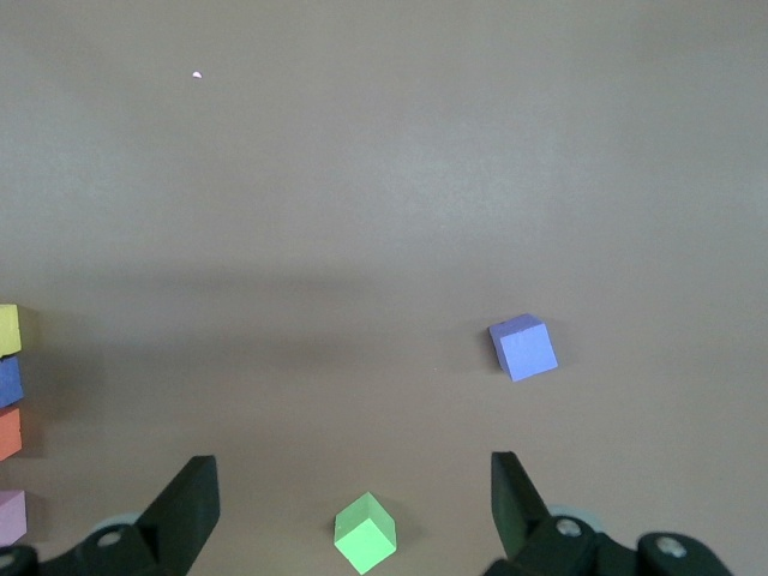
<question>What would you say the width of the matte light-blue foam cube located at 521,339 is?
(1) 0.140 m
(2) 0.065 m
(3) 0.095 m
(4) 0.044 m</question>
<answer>(2)</answer>
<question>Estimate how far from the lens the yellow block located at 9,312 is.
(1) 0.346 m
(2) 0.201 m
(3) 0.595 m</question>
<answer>(3)</answer>
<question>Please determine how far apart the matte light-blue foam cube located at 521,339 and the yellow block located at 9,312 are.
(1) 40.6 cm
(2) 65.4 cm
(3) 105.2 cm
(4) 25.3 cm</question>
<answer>(2)</answer>
